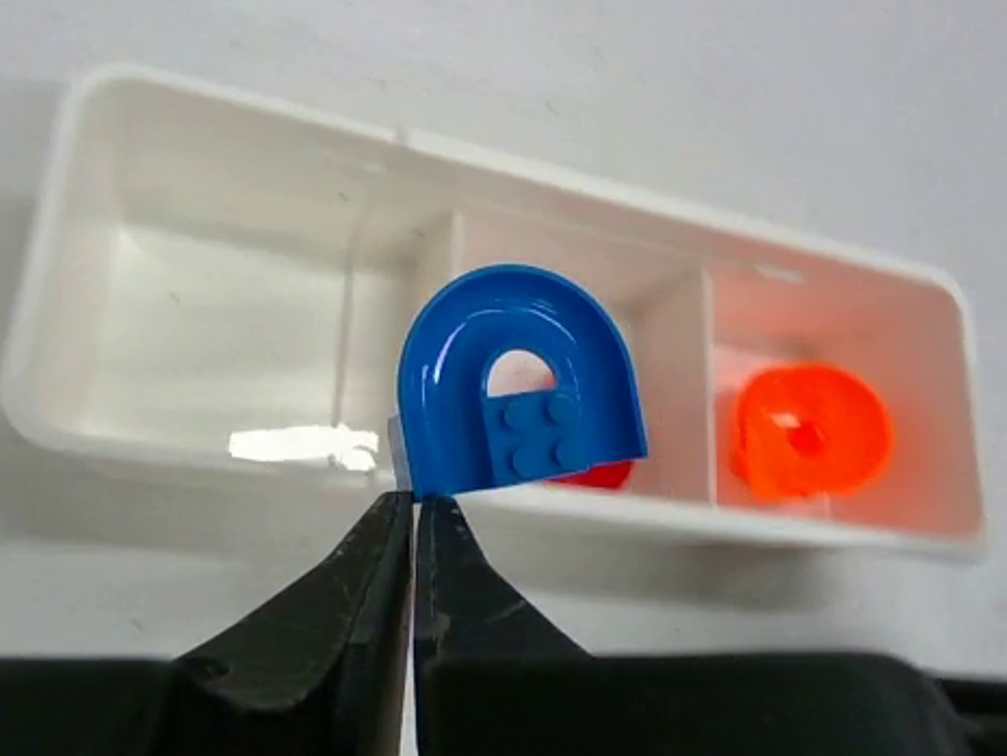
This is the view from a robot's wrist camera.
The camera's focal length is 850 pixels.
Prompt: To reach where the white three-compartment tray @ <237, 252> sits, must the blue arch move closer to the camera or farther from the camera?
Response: Farther

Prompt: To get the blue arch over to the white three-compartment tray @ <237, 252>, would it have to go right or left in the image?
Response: Left

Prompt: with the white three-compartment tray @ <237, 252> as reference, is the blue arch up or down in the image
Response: Down

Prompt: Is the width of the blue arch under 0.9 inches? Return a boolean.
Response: False

